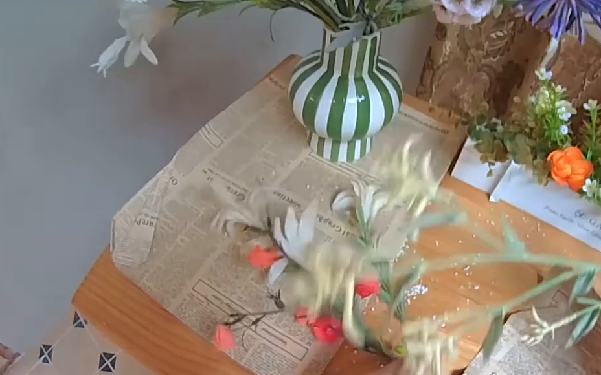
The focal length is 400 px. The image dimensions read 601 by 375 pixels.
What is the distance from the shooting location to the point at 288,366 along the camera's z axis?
0.401m

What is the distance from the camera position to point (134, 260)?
488mm

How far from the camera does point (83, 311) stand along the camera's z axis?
0.462 meters

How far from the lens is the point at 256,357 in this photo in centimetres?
40.9

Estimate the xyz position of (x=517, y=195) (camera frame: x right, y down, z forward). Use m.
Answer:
(0.311, 0.004, 0.515)

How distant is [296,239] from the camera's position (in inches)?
17.43

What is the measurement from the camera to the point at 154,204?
0.523 metres

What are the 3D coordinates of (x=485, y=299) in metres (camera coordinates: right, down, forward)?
(0.232, 0.139, 0.446)

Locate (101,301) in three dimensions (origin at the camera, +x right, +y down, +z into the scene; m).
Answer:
(-0.266, 0.134, 0.456)

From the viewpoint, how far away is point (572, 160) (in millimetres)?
430

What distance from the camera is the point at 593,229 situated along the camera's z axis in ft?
1.547

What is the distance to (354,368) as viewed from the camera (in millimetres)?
402
